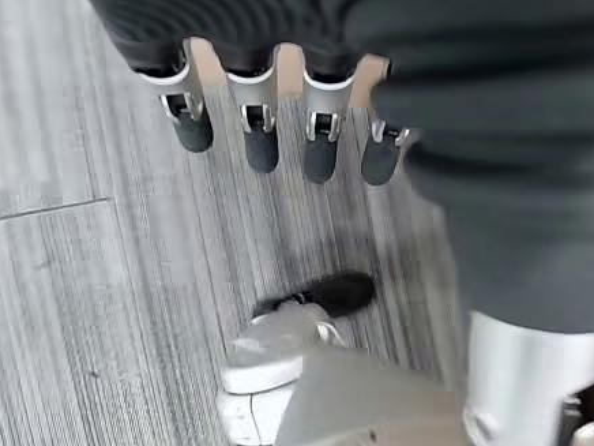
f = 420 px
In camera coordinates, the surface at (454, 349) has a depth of 63.1 cm.
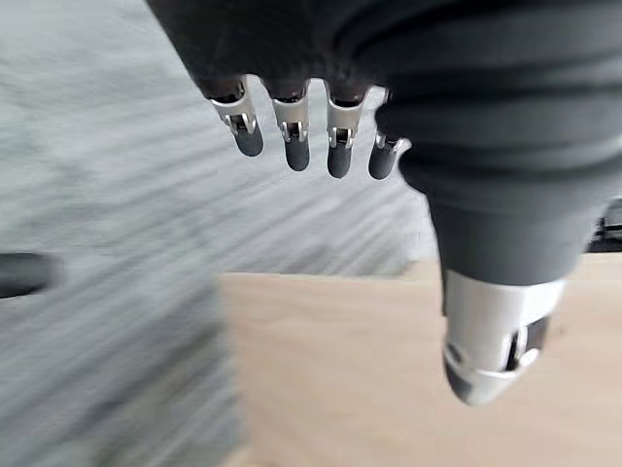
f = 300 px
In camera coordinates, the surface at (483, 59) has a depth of 4.2 cm.
